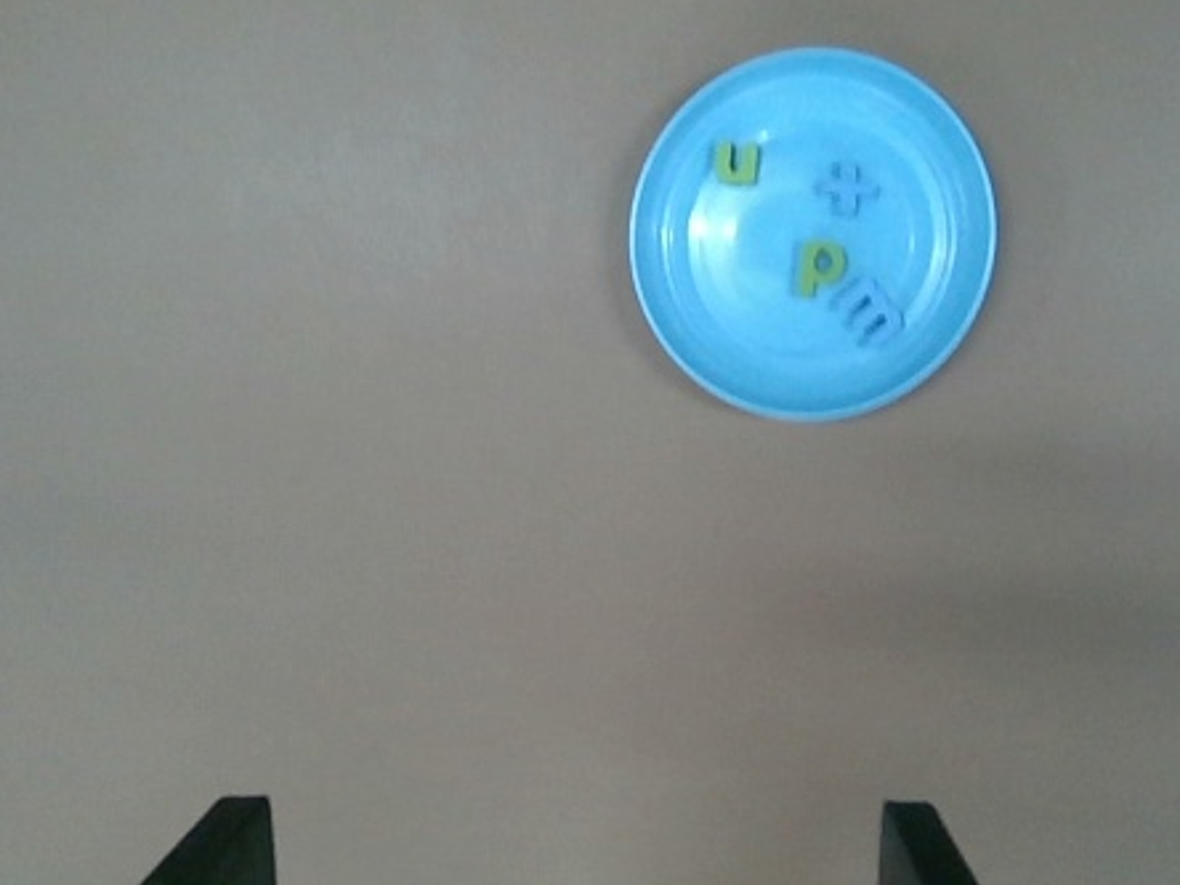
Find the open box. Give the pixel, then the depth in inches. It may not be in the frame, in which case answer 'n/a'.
n/a
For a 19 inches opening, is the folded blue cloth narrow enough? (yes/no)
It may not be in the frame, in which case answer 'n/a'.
n/a
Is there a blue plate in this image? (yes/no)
yes
